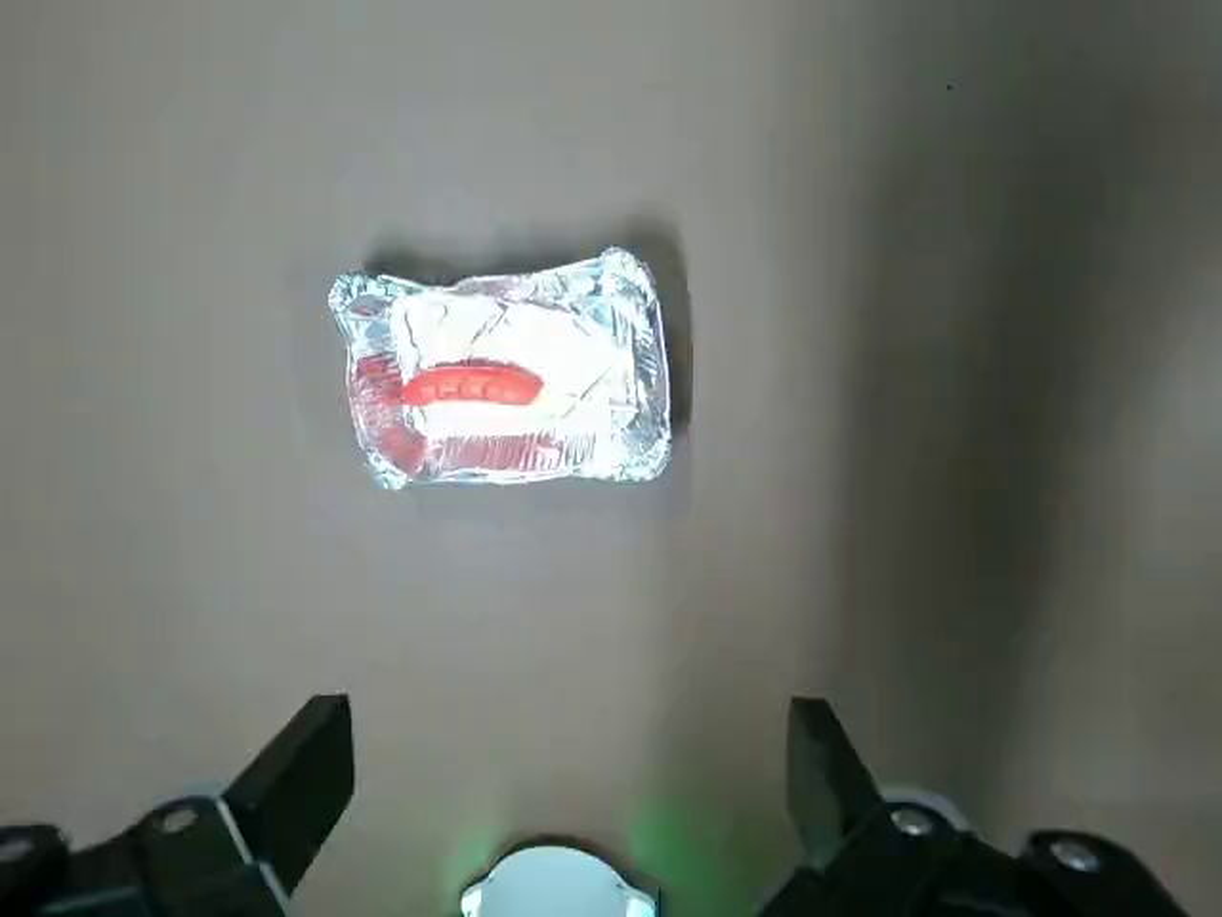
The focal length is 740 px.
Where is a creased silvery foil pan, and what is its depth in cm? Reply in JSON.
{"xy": [575, 329], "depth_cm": 52.4}
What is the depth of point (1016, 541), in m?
0.569
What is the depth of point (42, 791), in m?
0.739
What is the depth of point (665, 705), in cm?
64.7
